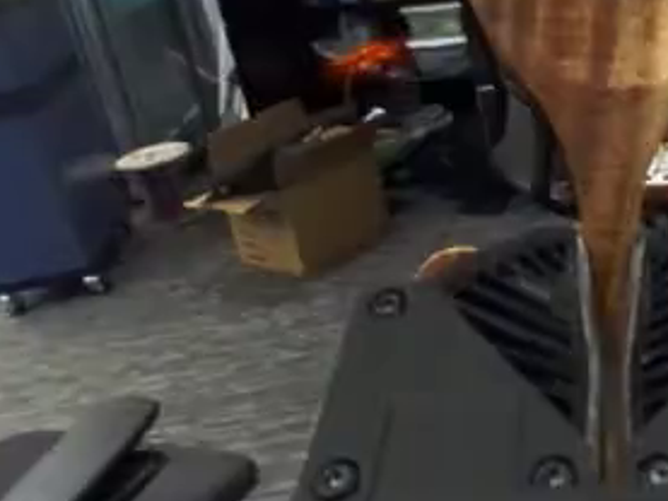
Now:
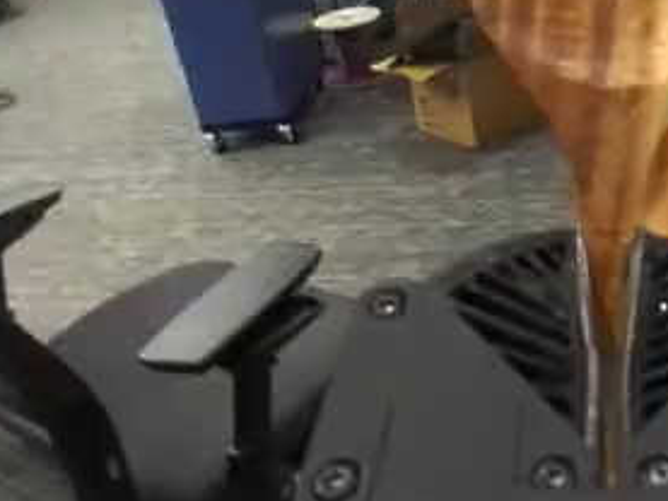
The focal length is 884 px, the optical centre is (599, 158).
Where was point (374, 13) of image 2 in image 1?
[183, 148]
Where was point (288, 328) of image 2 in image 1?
[131, 486]
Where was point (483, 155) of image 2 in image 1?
[312, 281]
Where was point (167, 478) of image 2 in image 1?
out of view
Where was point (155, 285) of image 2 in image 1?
out of view
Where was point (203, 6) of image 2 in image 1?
out of view
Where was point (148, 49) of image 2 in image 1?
out of view
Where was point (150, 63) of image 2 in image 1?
out of view
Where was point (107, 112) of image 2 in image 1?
out of view
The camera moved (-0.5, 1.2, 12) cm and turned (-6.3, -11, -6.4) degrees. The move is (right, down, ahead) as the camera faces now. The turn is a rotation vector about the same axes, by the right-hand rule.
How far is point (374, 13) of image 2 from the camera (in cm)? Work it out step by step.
Same point in image 1: (183, 148)
Lens distortion: small
With the camera's turn undone = (183, 148) rotated by (6.3, 11, 6.4) degrees = (381, 19)
Disparity in x = 381 - 374 = 7 px, too small to triangulate
Estimated depth ~ 392.7 cm
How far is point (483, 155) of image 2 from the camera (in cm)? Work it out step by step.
Same point in image 1: (312, 281)
Lens distortion: small
With the camera's turn undone = (312, 281) rotated by (6.3, 11, 6.4) degrees = (486, 158)
Disparity in x = 486 - 483 = 3 px, too small to triangulate
Estimated depth ~ 309.2 cm
